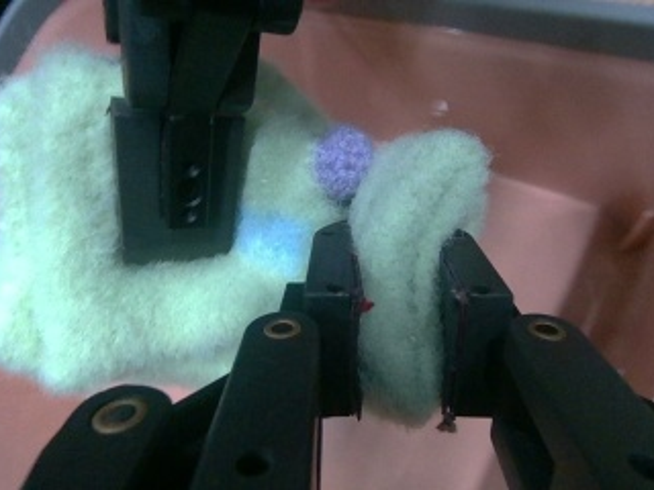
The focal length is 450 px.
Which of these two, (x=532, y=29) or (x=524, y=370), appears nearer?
(x=524, y=370)

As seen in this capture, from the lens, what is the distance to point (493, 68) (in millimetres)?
123

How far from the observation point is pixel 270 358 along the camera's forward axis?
2.49 inches

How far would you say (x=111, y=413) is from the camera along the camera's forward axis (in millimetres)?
57

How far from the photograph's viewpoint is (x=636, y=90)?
0.337 feet

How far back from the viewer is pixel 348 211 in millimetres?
107

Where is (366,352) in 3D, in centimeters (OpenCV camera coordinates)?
(0.8, 2.0, 8.4)

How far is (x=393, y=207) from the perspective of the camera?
9.2 centimetres

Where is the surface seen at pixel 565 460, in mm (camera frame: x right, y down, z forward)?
(28, 25, 51)

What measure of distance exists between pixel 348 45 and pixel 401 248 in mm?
91

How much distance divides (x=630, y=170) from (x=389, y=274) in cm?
9.5

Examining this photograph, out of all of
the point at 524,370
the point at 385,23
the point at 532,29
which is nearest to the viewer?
the point at 524,370

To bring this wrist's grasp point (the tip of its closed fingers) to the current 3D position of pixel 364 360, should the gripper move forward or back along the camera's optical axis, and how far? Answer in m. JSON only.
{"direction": "back", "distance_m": 0.029}

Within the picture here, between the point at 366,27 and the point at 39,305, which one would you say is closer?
the point at 39,305

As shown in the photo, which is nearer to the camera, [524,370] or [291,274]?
[524,370]

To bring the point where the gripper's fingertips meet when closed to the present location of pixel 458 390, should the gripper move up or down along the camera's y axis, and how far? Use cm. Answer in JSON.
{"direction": "down", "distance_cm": 1.8}

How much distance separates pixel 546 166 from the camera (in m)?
0.155

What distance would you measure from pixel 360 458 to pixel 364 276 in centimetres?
11.0

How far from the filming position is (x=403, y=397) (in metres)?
0.082

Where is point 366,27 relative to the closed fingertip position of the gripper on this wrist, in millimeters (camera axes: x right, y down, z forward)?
(-3, -75, 23)

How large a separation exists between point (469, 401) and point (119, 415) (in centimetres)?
5.6

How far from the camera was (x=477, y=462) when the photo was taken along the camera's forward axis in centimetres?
15.2

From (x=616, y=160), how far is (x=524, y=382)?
0.332 ft

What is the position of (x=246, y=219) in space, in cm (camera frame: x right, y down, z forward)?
(-1.8, -0.6, 10.2)

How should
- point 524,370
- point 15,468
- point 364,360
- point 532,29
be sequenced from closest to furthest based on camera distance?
point 524,370 → point 364,360 → point 532,29 → point 15,468

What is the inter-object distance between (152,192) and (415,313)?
5.5 centimetres

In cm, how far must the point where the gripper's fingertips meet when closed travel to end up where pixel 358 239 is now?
2.2
